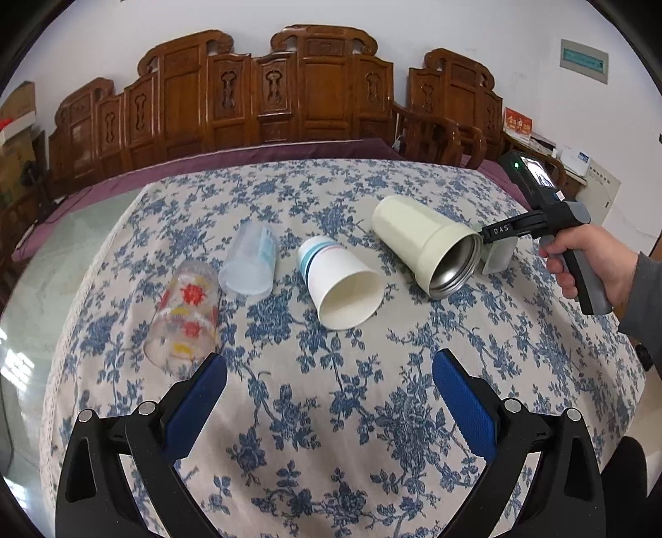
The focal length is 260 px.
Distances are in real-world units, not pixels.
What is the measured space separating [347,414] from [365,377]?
1.57 inches

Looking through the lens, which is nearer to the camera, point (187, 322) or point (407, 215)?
point (187, 322)

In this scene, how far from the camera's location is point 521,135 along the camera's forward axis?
115.4 cm

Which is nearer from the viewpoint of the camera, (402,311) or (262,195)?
(402,311)

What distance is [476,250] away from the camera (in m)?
0.270

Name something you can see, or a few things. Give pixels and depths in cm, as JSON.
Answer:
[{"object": "tablecloth", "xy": [331, 414], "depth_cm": 19.3}]

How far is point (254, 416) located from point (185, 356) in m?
0.093

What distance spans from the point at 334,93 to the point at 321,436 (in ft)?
4.299

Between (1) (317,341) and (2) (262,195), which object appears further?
(2) (262,195)

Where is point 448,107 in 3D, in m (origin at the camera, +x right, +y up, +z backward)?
(0.669, 0.985, -1.077)

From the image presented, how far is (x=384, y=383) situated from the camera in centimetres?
21.4

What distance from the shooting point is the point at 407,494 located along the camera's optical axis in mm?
142

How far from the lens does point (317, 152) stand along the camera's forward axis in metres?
0.964

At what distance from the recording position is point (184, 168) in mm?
861

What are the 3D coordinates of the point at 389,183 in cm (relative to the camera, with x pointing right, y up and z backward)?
(12.8, 21.1, -51.2)

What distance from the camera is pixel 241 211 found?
40.1 cm

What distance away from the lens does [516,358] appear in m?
0.229

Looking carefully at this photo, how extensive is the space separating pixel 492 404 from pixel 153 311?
1.058 ft
